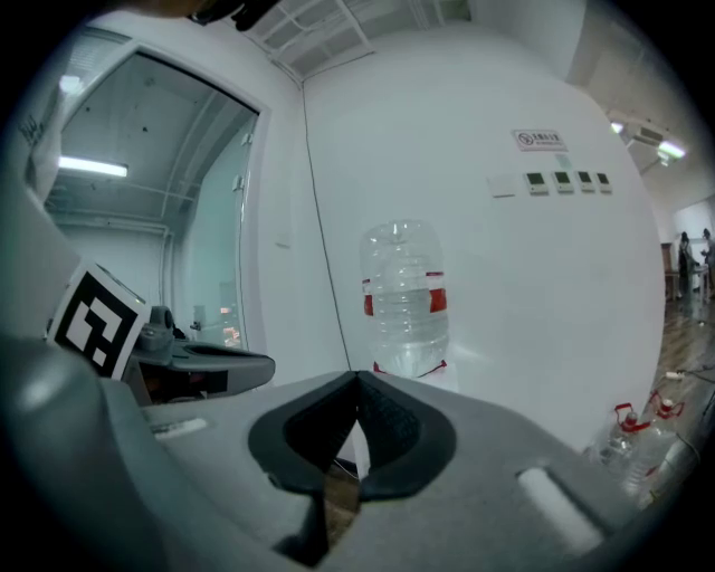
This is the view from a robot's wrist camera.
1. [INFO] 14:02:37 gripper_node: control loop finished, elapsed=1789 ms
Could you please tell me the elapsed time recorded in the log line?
The recorded elapsed time is 1789 ms.
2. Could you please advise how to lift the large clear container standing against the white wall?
Keep it upright and support its base.
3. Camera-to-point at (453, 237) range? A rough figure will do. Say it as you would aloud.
Fifty-six centimetres
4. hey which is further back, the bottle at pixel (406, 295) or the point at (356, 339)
The point at (356, 339)
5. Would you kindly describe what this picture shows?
A wide-angle view over a grey gripper with black jaws shows a large clear plastic bottle in front of a white wall, with a glass doorway on the left and more bottles on the floor at the right.
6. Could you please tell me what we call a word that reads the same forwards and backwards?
A palindrome.
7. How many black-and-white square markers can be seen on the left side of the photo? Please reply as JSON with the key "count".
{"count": 1}
